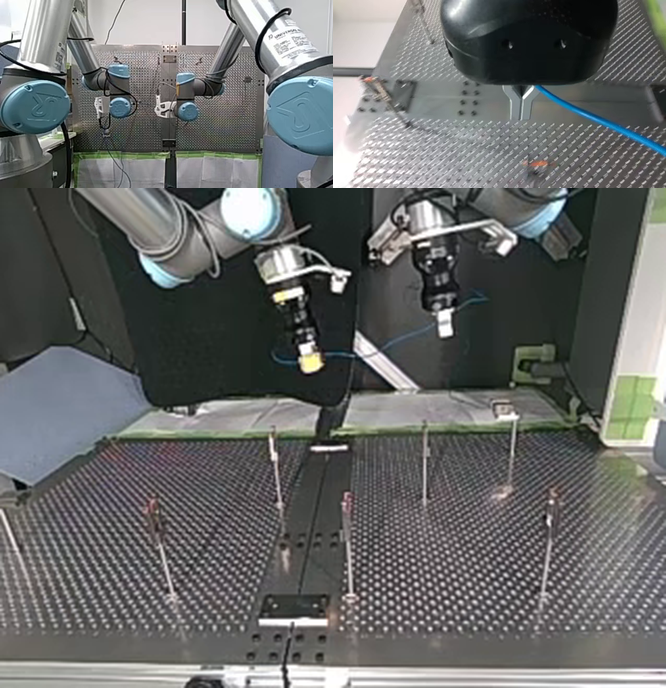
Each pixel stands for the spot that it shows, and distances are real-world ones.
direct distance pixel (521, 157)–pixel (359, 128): 37.0 centimetres
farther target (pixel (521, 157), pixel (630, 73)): Pixel (630, 73)
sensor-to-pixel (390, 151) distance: 50.6 centimetres
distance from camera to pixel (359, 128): 54.3 centimetres
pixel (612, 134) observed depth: 50.9 centimetres
